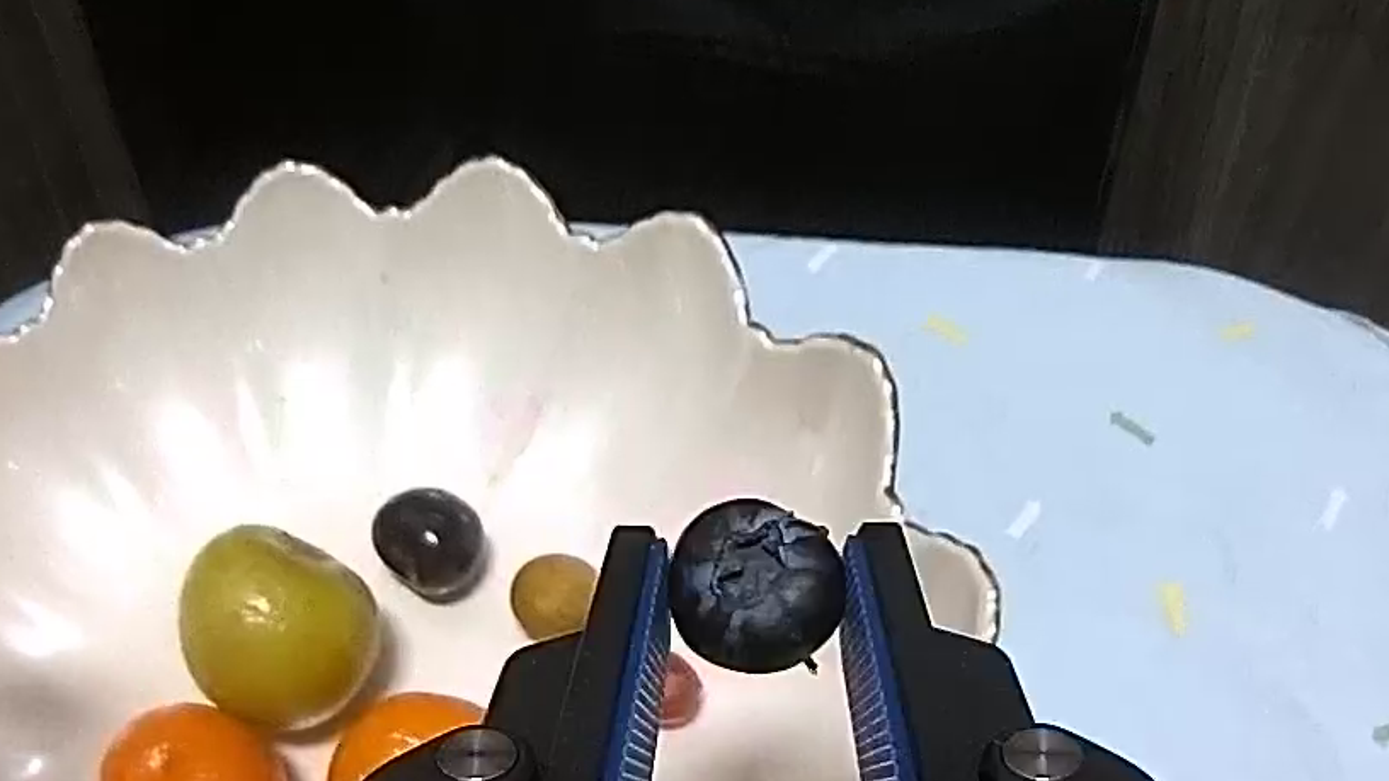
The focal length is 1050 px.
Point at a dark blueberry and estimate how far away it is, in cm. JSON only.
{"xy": [756, 586], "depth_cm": 11.4}
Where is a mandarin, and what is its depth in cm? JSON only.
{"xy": [194, 769], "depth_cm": 17.6}
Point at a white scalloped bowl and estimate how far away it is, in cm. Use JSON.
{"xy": [24, 395], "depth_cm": 23.9}
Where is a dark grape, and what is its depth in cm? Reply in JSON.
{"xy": [428, 543], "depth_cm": 24.1}
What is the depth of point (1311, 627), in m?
0.24
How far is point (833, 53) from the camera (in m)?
0.48
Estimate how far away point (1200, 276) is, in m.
0.35
